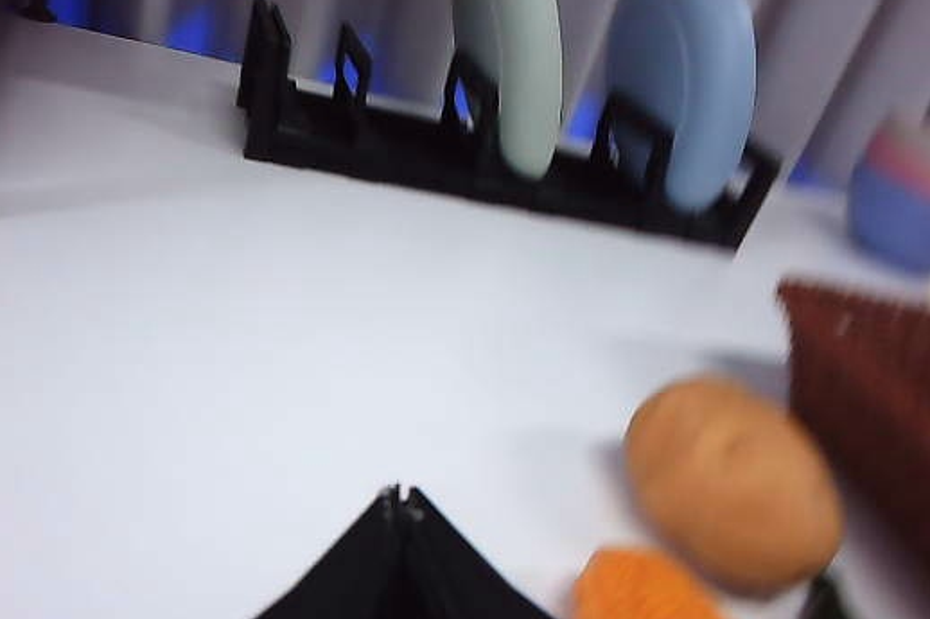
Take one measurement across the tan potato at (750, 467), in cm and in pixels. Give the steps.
Physical span ≈ 6.6 cm
Edge pixels: (674, 544), (796, 422)
Apparent span = √((796 - 674)² + (544 - 422)²) = 173 px
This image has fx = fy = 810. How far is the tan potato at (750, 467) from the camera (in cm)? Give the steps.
Distance from the camera = focal length · physical span / apparent span = 810 · 6.6 / 173 = 30.9 cm
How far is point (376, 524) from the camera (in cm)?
11.4
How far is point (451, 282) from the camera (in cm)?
47.3
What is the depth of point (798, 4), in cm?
80.3
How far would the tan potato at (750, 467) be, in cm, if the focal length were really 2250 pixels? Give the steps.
Distance from the camera = focal length · physical span / apparent span = 2250 · 6.6 / 173 = 85.8 cm
